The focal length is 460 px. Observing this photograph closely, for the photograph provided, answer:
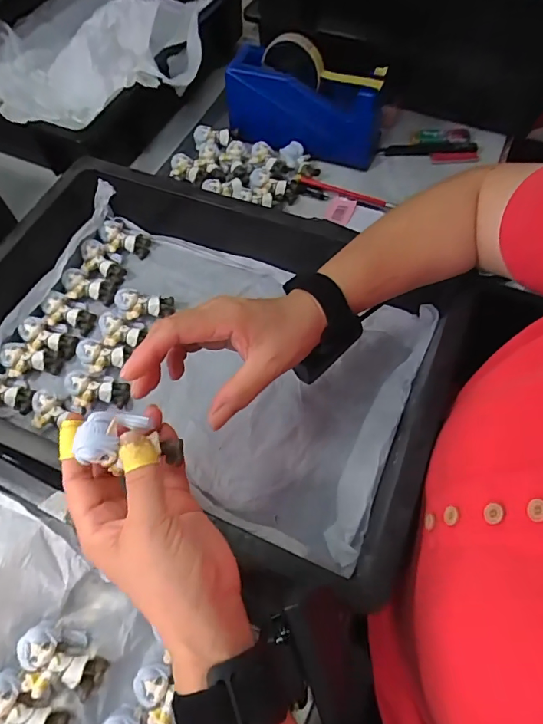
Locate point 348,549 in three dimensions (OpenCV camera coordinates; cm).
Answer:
(6.1, 14.8, 36.1)

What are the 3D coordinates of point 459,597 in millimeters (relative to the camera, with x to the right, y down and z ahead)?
(102, 129, 249)

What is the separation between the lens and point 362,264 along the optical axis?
0.359m

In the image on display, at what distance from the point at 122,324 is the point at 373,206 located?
0.319m

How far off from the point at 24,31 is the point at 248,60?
0.355 meters

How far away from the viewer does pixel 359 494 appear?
385 millimetres

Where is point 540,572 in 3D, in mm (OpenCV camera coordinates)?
(129, 101, 219)

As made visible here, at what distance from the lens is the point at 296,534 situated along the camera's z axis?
39.5 centimetres

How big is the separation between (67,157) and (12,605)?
1.595 feet

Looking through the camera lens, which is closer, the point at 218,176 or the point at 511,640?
the point at 511,640

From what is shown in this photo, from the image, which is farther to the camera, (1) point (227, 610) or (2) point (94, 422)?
(2) point (94, 422)

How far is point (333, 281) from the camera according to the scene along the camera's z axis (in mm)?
358

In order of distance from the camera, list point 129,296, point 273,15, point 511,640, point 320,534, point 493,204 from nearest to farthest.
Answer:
point 511,640, point 493,204, point 320,534, point 129,296, point 273,15

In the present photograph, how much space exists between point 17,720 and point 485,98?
0.729 m

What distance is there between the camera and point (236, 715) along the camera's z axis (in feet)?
0.692

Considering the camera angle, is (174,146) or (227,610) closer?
(227,610)

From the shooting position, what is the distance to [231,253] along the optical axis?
516 mm

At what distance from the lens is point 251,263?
1.680ft

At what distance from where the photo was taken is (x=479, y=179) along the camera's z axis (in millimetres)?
359

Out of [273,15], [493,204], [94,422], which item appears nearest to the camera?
[94,422]

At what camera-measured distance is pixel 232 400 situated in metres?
0.300

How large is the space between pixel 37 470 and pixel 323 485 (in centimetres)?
23.7

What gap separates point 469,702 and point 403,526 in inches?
4.11
